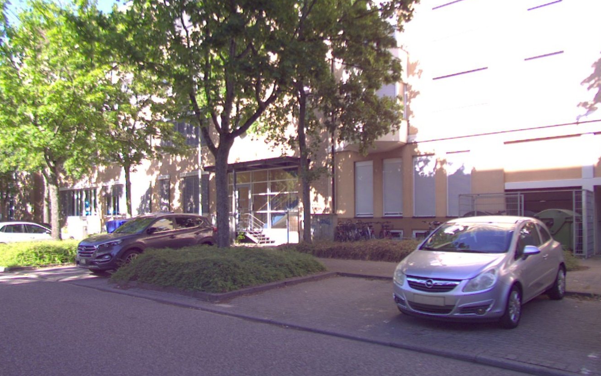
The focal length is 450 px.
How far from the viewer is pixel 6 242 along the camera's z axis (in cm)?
1774

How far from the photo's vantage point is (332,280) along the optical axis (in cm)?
1070

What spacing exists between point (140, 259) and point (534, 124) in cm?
1356

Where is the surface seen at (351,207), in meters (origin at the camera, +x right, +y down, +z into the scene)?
(2.27, 0.85, 20.53)

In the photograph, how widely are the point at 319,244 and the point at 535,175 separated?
8256 millimetres

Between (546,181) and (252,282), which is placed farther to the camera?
(546,181)

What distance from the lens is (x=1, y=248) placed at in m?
15.8

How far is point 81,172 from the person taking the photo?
26.4 metres

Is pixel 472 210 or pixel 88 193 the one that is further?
pixel 88 193

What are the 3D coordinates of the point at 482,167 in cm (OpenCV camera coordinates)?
(665, -73, 1720)

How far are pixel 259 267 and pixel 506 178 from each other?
10829 mm

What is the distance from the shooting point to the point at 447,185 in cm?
1802

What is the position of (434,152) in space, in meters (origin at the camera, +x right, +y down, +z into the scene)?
(5.22, -1.33, 18.32)

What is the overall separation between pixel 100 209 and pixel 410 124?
2552 cm

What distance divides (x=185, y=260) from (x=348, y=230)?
9.89 meters

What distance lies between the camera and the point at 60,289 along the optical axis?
1028cm

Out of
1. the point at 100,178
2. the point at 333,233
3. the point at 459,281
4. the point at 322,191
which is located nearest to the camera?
the point at 459,281

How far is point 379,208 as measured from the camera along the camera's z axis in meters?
19.7

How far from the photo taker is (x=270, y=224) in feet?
78.3

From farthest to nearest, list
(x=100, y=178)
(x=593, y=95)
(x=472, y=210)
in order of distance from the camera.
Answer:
(x=100, y=178), (x=472, y=210), (x=593, y=95)

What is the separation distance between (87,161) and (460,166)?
19516mm

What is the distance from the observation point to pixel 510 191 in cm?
1680
